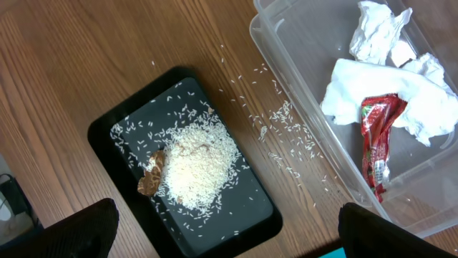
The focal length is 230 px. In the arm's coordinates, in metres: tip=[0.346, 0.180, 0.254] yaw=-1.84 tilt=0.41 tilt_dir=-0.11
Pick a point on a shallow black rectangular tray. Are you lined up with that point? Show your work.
Shallow black rectangular tray: at (246, 208)
Spot straight below the gripper: (241, 142)
Offset right in the image ≈ 0.009 m
Offset up in the image ≈ -0.101 m
Image right, in the arm's axes = (cos(yaw), sin(yaw)) = (cos(-1.84), sin(-1.84)) = (-0.266, -0.964)
Image up, in the arm's axes = (-sin(yaw), cos(yaw)) = (0.964, -0.266)
Move = offset right × image right + offset up × image up = 0.009 × (-0.266, -0.964) + (-0.101) × (0.964, -0.266) = (-0.100, 0.018) m
New position = tip + move = (0.346, 0.180) + (-0.100, 0.018) = (0.246, 0.198) m
Distance to move = √((-0.100)² + 0.018²) = 0.102 m
Lined up (within 0.02 m)? 0.102 ≥ 0.02, so no
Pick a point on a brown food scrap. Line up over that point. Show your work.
Brown food scrap: at (152, 175)
Spot straight below the gripper: (241, 142)
Offset right in the image ≈ -0.132 m
Offset up in the image ≈ -0.050 m
Image right, in the arm's axes = (cos(yaw), sin(yaw)) = (cos(-1.84), sin(-1.84)) = (-0.266, -0.964)
Image up, in the arm's axes = (-sin(yaw), cos(yaw)) = (0.964, -0.266)
Move = offset right × image right + offset up × image up = -0.132 × (-0.266, -0.964) + (-0.050) × (0.964, -0.266) = (-0.013, 0.141) m
New position = tip + move = (0.346, 0.180) + (-0.013, 0.141) = (0.333, 0.321) m
Distance to move = √((-0.013)² + 0.141²) = 0.142 m
Lined up already (within 0.02 m)? 0.142 ≥ 0.02, so no
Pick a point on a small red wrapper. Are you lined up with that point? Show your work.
Small red wrapper: at (378, 136)
Spot straight below the gripper: (241, 142)
Offset right in the image ≈ 0.176 m
Offset up in the image ≈ 0.016 m
Image right, in the arm's axes = (cos(yaw), sin(yaw)) = (cos(-1.84), sin(-1.84)) = (-0.266, -0.964)
Image up, in the arm's axes = (-sin(yaw), cos(yaw)) = (0.964, -0.266)
Move = offset right × image right + offset up × image up = 0.176 × (-0.266, -0.964) + 0.016 × (0.964, -0.266) = (-0.031, -0.174) m
New position = tip + move = (0.346, 0.180) + (-0.031, -0.174) = (0.315, 0.006) m
Distance to move = √((-0.031)² + (-0.174)²) = 0.177 m
Lined up (within 0.02 m)? 0.177 ≥ 0.02, so no
